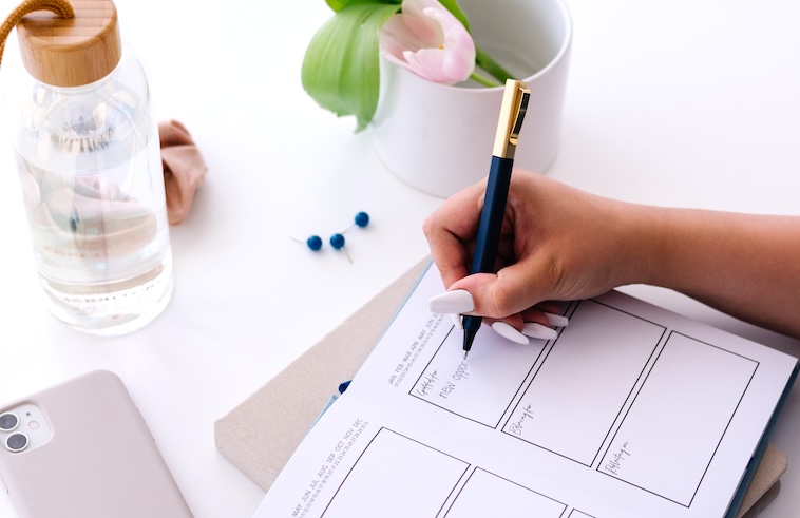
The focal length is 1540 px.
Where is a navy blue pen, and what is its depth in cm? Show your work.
Location: (496, 191)
Opposite edges: (464, 358), (517, 81)
Size in pixels = sqrt((517 - 464)^2 + (358 - 81)^2) = 282 px
Actual size ≈ 13.2 cm
Distance = focal length * actual size / size in pixels = 1540 * 13.2 / 282 = 72.1 cm
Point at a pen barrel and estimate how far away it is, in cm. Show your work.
Location: (492, 215)
Opposite edges: (481, 271), (503, 158)
Size in pixels = sqrt((503 - 481)^2 + (271 - 158)^2) = 115 px
Actual size ≈ 5.5 cm
Distance = focal length * actual size / size in pixels = 1540 * 5.5 / 115 = 73.7 cm
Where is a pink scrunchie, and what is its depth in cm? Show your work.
Location: (179, 169)
Opposite edges: (176, 120), (183, 222)
Size in pixels = sqrt((183 - 176)^2 + (222 - 120)^2) = 102 px
Actual size ≈ 5.6 cm
Distance = focal length * actual size / size in pixels = 1540 * 5.6 / 102 = 84.5 cm
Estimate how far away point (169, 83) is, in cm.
91.6
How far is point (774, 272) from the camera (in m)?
0.772
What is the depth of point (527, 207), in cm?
75.9
